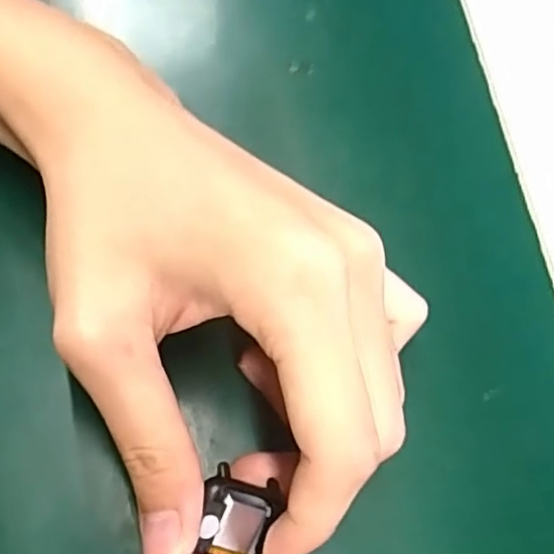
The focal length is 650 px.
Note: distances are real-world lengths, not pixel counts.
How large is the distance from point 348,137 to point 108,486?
0.545ft

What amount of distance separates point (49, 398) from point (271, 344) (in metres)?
0.089

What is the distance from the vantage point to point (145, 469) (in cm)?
16.4

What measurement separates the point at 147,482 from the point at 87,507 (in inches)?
1.66

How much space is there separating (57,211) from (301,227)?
0.069 m

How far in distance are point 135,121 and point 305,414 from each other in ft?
0.314

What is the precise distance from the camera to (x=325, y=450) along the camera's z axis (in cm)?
16.0

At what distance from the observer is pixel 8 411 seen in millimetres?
200

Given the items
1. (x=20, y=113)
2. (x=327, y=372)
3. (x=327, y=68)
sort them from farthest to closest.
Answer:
(x=327, y=68), (x=20, y=113), (x=327, y=372)

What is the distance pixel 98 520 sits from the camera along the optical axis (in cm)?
19.1

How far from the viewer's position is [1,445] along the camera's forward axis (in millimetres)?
195

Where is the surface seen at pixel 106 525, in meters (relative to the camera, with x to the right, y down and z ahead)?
(-0.054, 0.079, 0.191)

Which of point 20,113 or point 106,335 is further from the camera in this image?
point 20,113

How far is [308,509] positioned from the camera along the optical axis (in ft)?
0.546

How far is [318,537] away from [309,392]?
44mm

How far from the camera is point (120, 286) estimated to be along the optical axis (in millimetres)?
166

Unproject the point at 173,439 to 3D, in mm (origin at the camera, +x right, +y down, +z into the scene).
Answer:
(-27, 43, 166)

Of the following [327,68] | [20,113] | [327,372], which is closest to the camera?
[327,372]

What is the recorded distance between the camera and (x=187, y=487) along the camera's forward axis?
0.164 meters

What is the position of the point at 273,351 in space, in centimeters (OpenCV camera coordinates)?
(-0.1, 1.9, 16.1)

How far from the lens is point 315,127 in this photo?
27.4cm

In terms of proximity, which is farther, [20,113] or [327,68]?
[327,68]

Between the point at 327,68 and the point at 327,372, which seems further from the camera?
the point at 327,68
